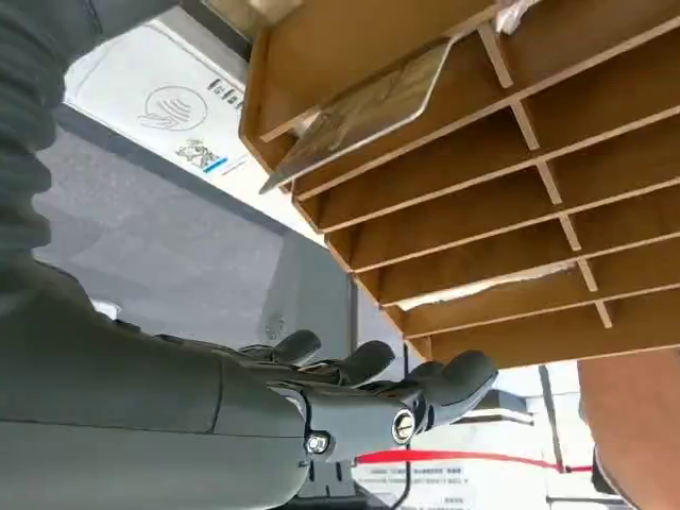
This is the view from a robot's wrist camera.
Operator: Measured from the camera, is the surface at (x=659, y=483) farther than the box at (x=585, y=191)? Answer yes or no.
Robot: Yes.
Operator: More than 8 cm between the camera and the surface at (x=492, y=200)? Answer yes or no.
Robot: Yes.
